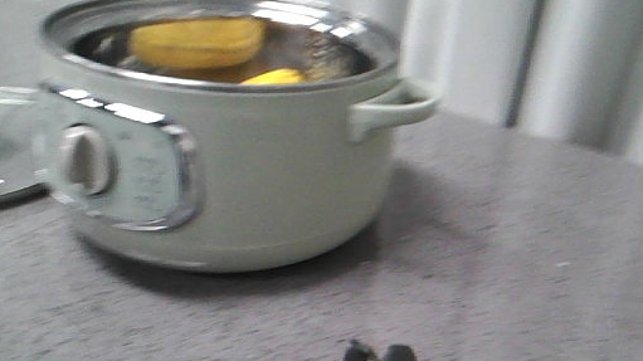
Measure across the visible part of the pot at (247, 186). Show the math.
Physical span ≈ 21.7 cm
Opposite edges: (37, 126), (393, 137)
Span in pixels = √((393 - 37)² + (137 - 126)²) = 356 px
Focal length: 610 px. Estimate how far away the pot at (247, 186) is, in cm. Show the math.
Distance = focal length × physical span / span in pixels = 610 × 21.7 / 356 = 37.2 cm
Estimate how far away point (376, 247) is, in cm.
45.5
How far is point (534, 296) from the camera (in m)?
0.424
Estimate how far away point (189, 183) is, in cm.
34.0
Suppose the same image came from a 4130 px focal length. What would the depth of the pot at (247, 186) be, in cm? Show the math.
Distance = focal length × physical span / span in pixels = 4130 × 21.7 / 356 = 251.7 cm
